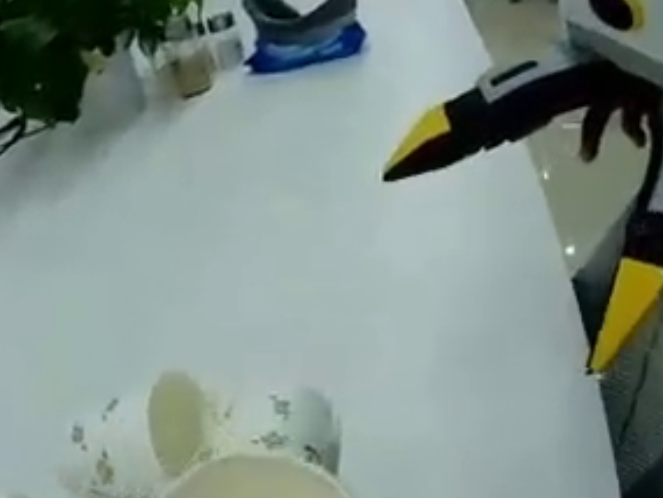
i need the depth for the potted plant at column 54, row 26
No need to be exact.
approx. 52 centimeters
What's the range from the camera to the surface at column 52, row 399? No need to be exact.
approx. 33 centimeters
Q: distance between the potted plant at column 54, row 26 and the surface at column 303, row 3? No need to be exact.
approx. 62 centimeters
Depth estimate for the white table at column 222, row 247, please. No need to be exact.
approx. 41 centimeters
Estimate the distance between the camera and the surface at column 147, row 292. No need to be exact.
approx. 39 centimeters
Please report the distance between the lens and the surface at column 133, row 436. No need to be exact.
approx. 21 centimeters
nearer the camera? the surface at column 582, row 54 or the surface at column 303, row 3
the surface at column 582, row 54
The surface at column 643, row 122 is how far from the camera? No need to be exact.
approx. 23 centimeters
